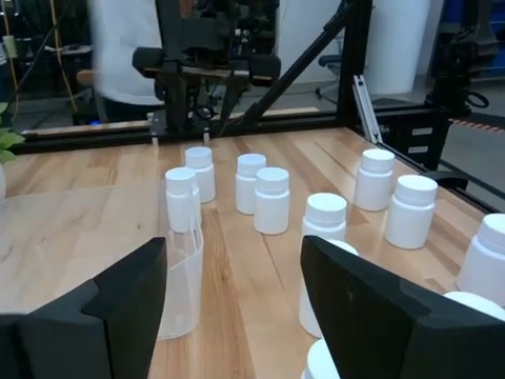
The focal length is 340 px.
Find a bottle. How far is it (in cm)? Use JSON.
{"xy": [412, 199], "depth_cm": 33.5}
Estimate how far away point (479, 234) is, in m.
0.279
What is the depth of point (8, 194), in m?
0.542
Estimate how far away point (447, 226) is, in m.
0.388
